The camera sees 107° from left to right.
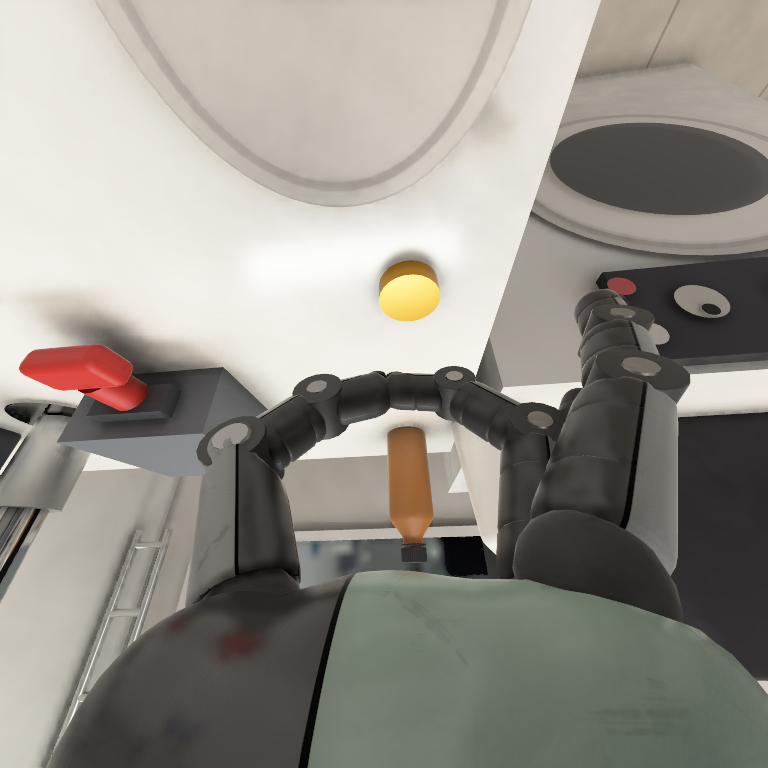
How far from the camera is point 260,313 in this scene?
0.625 feet

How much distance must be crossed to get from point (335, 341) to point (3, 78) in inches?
6.59

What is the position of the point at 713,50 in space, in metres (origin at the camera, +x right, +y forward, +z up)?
(0.773, 0.666, 0.783)

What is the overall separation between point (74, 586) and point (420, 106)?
1468 millimetres

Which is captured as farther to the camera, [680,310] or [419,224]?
[680,310]

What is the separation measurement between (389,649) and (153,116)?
16.9 cm

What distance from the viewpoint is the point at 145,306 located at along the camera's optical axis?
7.20 inches

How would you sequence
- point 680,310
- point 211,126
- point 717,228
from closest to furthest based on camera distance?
point 211,126
point 680,310
point 717,228

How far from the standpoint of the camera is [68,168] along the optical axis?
11.8cm

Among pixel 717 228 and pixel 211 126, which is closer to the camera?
pixel 211 126

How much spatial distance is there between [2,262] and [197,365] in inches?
4.38

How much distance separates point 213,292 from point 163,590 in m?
1.475

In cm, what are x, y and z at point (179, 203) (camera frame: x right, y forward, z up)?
(-9.4, 13.0, 8.3)

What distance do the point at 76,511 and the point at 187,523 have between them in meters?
0.390

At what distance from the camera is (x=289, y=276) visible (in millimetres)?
166

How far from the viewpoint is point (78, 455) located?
12.10 inches

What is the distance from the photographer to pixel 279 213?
0.135 m

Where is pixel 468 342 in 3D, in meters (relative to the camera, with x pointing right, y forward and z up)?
(0.066, 0.222, 0.032)

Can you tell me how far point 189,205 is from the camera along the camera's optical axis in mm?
131

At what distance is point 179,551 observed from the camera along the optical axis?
117.1 centimetres

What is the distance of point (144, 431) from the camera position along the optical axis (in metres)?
0.219

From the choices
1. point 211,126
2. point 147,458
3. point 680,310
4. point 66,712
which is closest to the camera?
point 211,126
